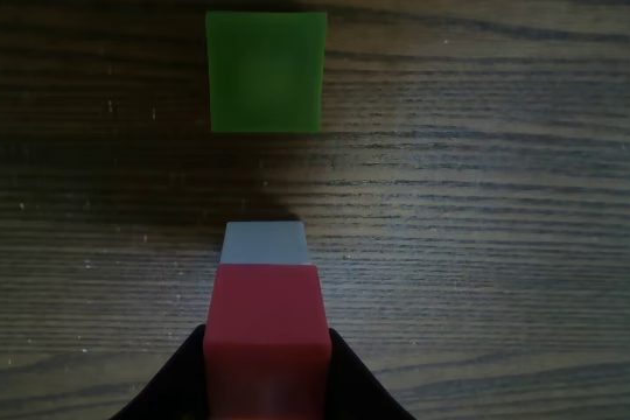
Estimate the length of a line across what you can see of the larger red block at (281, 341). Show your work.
Actual size ~ 2.5 cm
Edge pixels: (204, 341), (330, 342)
Size in pixels = sqrt((330 - 204)**2 + (342 - 341)**2) = 126 px
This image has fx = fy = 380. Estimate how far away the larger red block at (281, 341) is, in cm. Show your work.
Distance from the camera = focal length * actual size / size in pixels = 380 * 2.5 / 126 = 7.5 cm
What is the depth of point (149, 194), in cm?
12.4
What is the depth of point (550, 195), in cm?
12.5
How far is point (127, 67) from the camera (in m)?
0.11
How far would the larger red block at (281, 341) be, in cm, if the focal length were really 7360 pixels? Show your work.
Distance from the camera = focal length * actual size / size in pixels = 7360 * 2.5 / 126 = 146.0 cm
